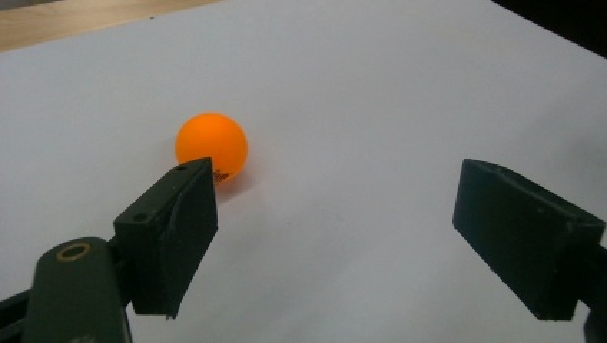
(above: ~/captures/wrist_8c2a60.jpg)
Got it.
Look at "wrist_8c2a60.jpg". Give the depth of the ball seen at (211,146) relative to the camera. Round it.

16 cm

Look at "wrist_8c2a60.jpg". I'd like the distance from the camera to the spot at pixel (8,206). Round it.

16 cm

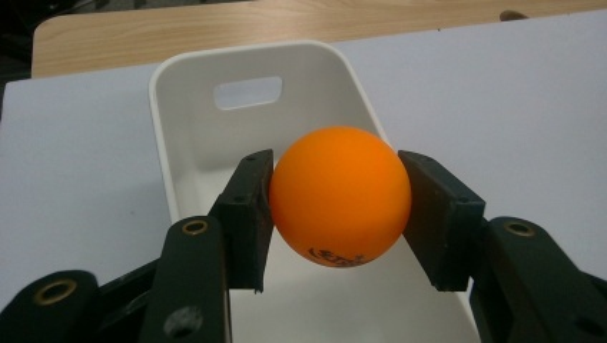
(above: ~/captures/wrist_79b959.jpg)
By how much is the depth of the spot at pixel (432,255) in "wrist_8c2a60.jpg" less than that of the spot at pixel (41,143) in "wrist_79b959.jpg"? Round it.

5 cm

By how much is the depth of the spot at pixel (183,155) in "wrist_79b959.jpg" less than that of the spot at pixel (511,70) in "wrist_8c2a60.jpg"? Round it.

12 cm

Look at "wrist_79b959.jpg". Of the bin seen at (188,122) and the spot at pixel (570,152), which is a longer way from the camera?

The spot at pixel (570,152)

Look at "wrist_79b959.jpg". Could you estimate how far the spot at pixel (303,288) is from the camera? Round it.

20 cm

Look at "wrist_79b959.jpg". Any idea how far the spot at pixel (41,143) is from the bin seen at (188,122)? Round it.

13 cm

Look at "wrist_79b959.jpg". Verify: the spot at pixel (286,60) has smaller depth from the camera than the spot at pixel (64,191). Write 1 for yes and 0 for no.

1

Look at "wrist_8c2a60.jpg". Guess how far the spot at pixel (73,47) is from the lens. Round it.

24 cm

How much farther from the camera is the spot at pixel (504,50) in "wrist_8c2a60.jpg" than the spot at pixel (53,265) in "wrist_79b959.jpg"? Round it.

14 cm

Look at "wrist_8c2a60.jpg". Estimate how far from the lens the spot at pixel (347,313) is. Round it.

16 cm

